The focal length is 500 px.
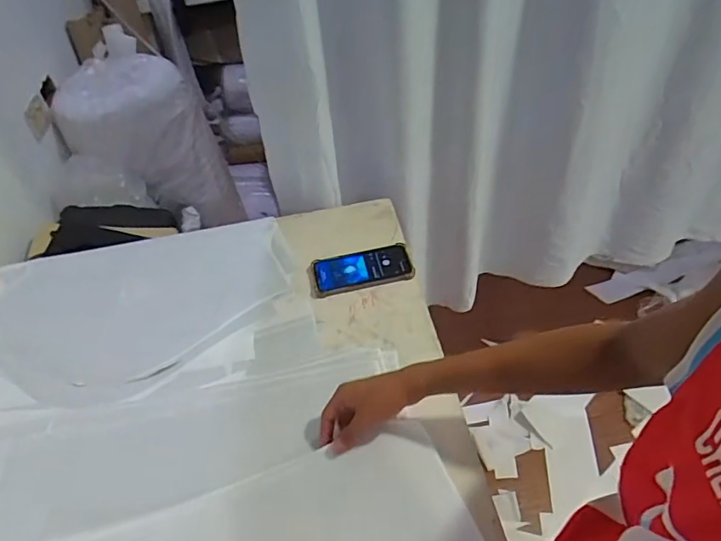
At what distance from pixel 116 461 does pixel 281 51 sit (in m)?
0.616

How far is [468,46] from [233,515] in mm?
889

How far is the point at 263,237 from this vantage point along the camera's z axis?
0.909 meters

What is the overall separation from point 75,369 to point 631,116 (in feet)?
3.680

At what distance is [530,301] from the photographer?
5.821 feet

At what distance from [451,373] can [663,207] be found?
0.923m

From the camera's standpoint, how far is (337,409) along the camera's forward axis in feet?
2.014

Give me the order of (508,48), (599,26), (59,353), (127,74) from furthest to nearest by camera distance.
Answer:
(127,74) > (508,48) > (599,26) > (59,353)

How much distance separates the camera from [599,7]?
2.703ft

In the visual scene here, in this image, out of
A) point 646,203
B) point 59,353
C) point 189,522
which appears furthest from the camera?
point 646,203

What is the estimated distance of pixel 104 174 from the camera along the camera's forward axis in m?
1.312

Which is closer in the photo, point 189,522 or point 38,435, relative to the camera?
point 189,522

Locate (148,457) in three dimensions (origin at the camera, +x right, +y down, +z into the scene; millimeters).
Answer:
(-272, 239, 640)

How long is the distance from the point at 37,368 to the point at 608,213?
1.207m

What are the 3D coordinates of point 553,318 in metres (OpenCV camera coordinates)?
(0.691, 0.172, 1.790)

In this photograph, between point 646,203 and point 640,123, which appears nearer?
point 640,123

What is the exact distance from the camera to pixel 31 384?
748 mm

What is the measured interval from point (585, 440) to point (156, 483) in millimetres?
1206

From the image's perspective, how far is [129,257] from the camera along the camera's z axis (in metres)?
0.884

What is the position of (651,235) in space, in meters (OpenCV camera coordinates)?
(0.720, -0.087, 1.234)

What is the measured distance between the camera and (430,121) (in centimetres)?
112.4

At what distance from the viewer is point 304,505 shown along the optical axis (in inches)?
23.63

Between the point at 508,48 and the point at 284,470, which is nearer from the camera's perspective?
the point at 284,470
